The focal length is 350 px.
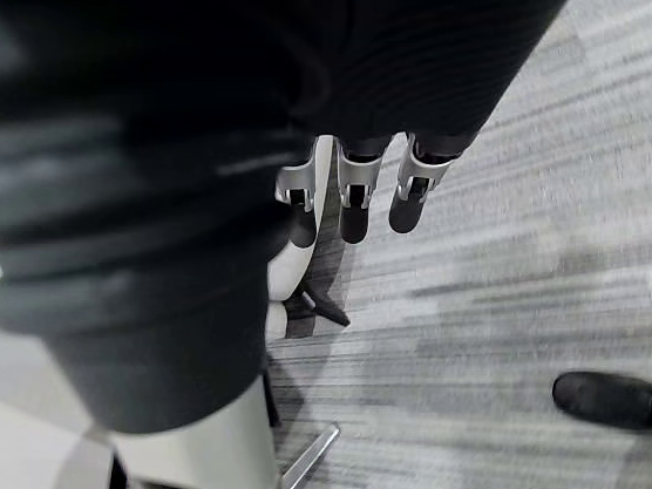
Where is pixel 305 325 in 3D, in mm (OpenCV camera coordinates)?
(-46, 177, 766)

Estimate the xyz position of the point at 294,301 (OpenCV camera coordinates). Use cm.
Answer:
(-6.0, 10.9, 66.4)

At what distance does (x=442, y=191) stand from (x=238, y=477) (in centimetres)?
65.3

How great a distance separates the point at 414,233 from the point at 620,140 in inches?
13.26

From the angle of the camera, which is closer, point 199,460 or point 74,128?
point 74,128

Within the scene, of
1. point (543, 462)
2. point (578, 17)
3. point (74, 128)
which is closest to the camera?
point (74, 128)

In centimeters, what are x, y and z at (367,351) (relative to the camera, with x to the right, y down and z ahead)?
(7.8, 20.5, 66.8)

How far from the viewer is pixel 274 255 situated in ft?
0.215

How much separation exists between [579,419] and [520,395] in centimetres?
7.5

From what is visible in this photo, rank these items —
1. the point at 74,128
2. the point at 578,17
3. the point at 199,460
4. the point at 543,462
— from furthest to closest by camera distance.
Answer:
the point at 578,17 → the point at 543,462 → the point at 199,460 → the point at 74,128

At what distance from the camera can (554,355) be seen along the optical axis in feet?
1.644

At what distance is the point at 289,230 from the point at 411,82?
0.035 meters

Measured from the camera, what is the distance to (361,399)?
2.135 ft

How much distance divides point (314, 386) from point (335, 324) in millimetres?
133

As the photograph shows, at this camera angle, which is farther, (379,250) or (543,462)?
(379,250)

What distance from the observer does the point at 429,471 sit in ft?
1.811

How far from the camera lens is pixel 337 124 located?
73 millimetres

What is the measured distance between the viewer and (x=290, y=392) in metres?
0.742

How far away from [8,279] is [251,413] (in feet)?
0.156

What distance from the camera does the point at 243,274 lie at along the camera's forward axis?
0.189 feet

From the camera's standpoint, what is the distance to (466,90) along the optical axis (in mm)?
72

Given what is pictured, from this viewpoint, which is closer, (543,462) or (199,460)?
(199,460)

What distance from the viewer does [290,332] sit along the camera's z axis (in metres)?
0.786
